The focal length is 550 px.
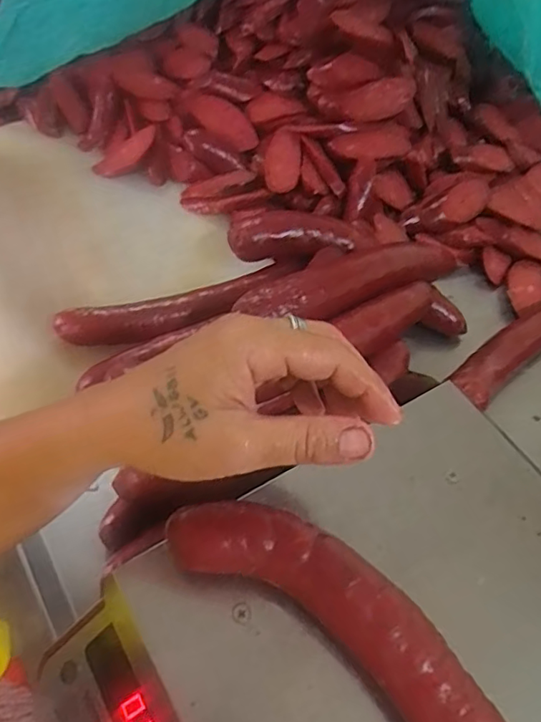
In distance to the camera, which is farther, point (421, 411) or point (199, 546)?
point (421, 411)

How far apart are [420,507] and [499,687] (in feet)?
0.32

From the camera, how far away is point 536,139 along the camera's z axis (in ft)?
2.42

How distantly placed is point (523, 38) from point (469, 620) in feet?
2.12

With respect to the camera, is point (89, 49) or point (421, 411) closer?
point (421, 411)

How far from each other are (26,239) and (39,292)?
0.255ft

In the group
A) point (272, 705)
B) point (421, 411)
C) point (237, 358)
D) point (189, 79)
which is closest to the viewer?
point (237, 358)

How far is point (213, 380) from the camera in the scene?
22.0 cm

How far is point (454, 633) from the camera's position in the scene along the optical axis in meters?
0.30

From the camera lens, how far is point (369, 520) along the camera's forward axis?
0.33 m

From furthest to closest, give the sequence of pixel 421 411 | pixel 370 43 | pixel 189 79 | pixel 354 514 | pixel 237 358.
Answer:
pixel 189 79, pixel 370 43, pixel 421 411, pixel 354 514, pixel 237 358

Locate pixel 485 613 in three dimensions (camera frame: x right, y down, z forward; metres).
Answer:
(0.117, 0.138, 0.303)

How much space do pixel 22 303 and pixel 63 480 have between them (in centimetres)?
33.6

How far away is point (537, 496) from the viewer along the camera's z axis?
33.9 centimetres

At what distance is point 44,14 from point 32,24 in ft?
0.07

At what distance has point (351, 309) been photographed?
0.43 meters

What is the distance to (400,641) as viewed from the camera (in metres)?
0.26

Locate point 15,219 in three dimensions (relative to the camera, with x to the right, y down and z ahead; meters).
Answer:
(-0.273, -0.151, 0.594)

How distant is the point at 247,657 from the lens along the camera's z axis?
0.28 m

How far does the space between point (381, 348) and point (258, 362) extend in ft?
0.78

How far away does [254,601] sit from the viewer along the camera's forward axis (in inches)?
11.61

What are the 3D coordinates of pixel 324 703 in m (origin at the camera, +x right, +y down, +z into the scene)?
(0.026, 0.166, 0.268)

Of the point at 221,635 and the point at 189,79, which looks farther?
the point at 189,79
